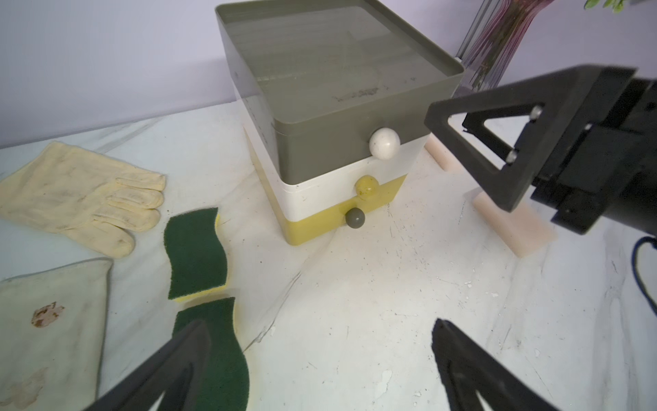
Query: For a two-finger grasp, how wide is the white ball knob located at (384, 140)? Measure in cm.
Result: 2.9 cm
Query: What's the range from the camera to the cream glove? Measure in cm.
Result: 35.8 cm
Query: Compute the norm of the vector from the cream glove located at (78, 194) to the grey knob located at (354, 216). Measure in cm.
Result: 42.5 cm
Query: From the camera's point of view, which is nearer: the grey knob located at (354, 216) or the white ball knob located at (384, 140)?
Result: the white ball knob
